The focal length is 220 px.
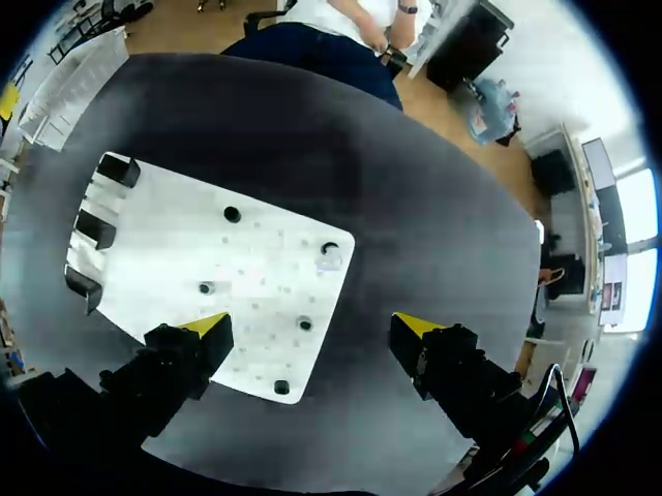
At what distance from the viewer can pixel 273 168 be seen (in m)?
0.184

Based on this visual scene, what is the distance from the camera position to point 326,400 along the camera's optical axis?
6.40 inches

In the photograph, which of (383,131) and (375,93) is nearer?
(383,131)

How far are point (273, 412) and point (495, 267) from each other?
1.019ft

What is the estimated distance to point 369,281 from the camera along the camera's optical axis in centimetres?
18.5

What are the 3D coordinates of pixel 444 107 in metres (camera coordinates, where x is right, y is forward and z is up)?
(0.952, 1.234, 1.011)

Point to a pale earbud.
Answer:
[329, 259]

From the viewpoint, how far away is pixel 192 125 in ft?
0.575

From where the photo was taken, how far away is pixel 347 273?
7.14 inches

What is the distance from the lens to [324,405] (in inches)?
6.35

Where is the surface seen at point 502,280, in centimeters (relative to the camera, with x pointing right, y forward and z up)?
(25.3, 22.0, -5.5)

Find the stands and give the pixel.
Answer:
(94, 228)

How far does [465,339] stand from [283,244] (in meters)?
0.139

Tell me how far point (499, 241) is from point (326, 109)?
280mm

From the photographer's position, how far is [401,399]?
174 millimetres

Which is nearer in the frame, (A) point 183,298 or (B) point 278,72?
(A) point 183,298

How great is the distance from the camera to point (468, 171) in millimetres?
230

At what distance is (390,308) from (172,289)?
0.623 ft

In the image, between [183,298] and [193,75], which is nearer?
[183,298]
